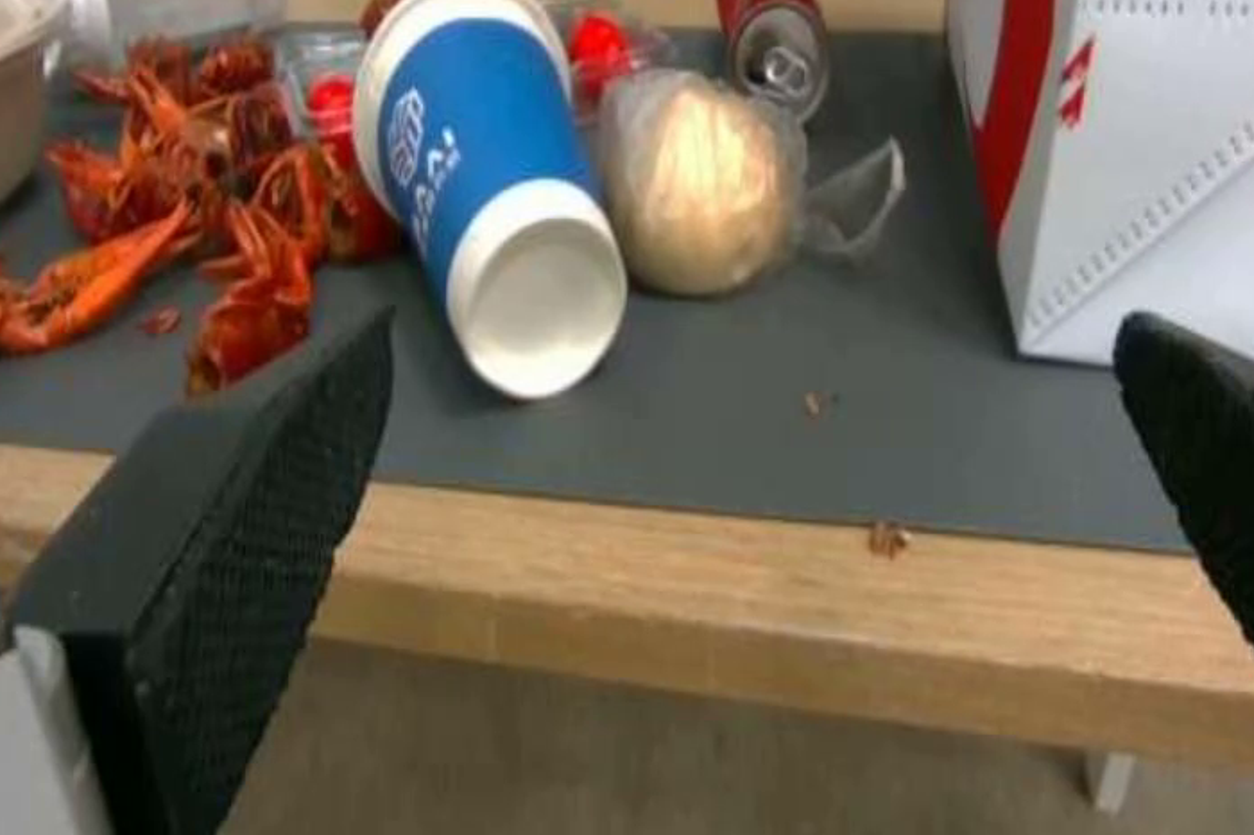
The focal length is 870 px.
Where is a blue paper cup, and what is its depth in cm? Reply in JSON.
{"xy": [463, 122], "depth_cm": 30.0}
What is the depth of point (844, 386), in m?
0.30
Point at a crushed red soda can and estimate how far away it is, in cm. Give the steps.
Pixel: (767, 9)
Edge pixels: (725, 36), (822, 21)
Size in the image = sqrt((822 - 725)^2 + (36 - 21)^2) = 98 px
Physical size: about 5.0 cm
Depth = focal length * physical size / size in the image = 870 * 5.0 / 98 = 44.4 cm
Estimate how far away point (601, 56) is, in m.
0.50
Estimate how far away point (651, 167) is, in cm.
33.6
